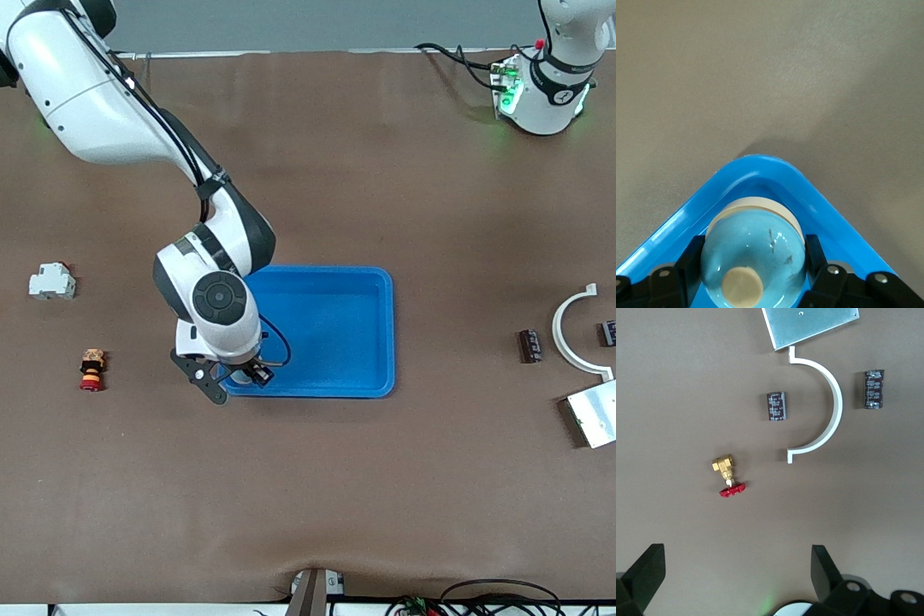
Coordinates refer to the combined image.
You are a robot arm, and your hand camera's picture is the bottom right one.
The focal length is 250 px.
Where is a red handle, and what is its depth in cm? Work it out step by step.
Pixel: (732, 490)
Edges: (721, 495), (745, 485)
Size in pixels = √((745 − 721)² + (495 − 485)²) = 26 px
Real size ≈ 5.0 cm
Depth = focal length × real size / size in pixels = 250 × 5.0 / 26 = 48.1 cm
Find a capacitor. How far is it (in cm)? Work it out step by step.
Pixel: (776, 406)
Edges: (775, 392), (777, 420)
Size in pixels = √((777 − 775)² + (420 − 392)²) = 28 px
Real size ≈ 4.7 cm
Depth = focal length × real size / size in pixels = 250 × 4.7 / 28 = 42.0 cm
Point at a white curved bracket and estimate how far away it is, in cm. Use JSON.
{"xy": [838, 407], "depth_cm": 42.0}
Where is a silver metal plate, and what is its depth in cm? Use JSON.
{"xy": [809, 324], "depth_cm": 36.3}
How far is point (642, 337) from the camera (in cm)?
40.8
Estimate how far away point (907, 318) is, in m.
0.393
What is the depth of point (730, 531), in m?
0.543
